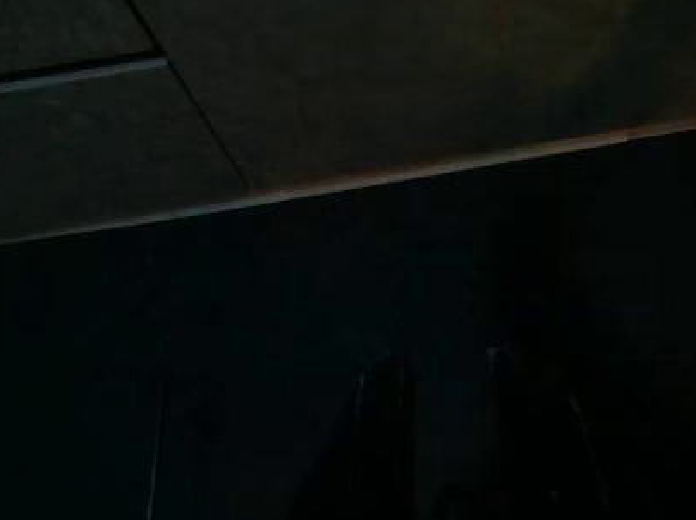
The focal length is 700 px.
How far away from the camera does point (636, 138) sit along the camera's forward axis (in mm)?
690

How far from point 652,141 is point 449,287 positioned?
0.855 feet

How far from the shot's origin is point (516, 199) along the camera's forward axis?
0.691 meters

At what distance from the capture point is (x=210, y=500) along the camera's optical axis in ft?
2.148

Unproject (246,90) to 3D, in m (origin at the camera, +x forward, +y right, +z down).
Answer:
(0.466, -0.066, -0.113)

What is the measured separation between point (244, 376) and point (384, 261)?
17.3cm

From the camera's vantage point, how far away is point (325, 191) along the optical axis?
694 millimetres

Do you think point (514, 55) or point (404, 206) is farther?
point (404, 206)

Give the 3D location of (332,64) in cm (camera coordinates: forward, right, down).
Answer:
(44.4, -0.9, -12.5)

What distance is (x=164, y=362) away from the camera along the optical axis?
2.253ft

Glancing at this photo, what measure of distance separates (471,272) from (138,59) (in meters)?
0.390

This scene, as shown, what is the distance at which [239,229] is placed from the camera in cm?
70.8

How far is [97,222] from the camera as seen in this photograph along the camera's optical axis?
690 mm

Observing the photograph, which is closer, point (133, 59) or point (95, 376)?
point (133, 59)

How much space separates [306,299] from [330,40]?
326 millimetres

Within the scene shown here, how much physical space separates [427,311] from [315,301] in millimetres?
110

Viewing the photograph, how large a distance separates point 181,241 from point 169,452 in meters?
0.201

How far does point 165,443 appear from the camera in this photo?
0.669 metres

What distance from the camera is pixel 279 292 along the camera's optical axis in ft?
2.280

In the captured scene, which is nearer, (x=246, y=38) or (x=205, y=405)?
(x=246, y=38)

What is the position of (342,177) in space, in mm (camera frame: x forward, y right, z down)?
(660, -3, -78)
